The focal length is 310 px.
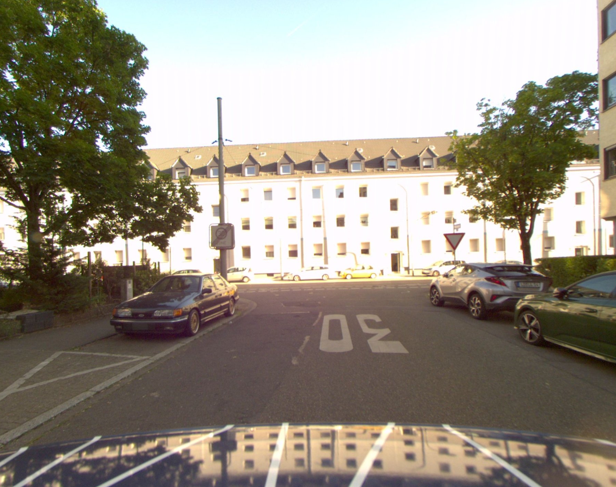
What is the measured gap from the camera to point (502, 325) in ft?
27.8

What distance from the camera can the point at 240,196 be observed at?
33893 millimetres

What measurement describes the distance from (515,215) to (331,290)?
10.5m

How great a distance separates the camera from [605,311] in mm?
4545

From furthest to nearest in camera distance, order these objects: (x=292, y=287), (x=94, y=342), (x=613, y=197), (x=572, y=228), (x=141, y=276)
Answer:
(x=572, y=228), (x=292, y=287), (x=613, y=197), (x=141, y=276), (x=94, y=342)

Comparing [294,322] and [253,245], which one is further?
[253,245]

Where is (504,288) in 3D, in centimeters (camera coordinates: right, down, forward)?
(480, 114, 805)

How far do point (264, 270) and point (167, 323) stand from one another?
89.4 feet

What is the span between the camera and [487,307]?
8.06 meters

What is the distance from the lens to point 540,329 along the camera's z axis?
5.69 m

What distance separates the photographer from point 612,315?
4402mm

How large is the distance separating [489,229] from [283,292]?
2674 cm

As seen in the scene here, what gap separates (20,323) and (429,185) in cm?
3540

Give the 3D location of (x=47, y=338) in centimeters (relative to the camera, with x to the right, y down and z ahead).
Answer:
(-616, 224, 680)

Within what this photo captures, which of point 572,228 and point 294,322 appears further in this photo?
point 572,228

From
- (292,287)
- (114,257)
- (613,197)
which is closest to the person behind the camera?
(613,197)

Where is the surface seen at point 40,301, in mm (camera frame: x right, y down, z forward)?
(-6812, 1456, 7368)

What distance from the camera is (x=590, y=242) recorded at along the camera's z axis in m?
35.1

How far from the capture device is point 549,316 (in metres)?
5.43

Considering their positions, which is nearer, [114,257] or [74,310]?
[74,310]

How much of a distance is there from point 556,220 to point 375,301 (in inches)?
1267

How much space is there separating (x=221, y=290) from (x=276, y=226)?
81.8 feet

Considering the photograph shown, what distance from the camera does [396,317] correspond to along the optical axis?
31.2ft
